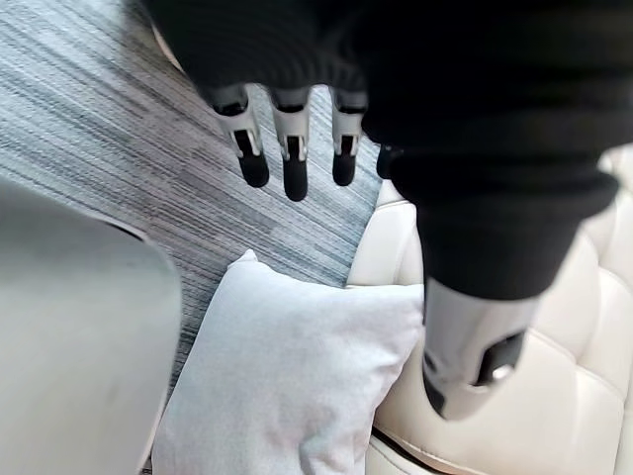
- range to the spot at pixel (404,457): 373 millimetres
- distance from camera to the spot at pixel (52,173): 471 millimetres
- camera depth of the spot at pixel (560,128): 49 millimetres
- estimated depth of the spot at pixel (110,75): 520 millimetres
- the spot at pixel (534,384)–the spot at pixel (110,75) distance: 835 millimetres
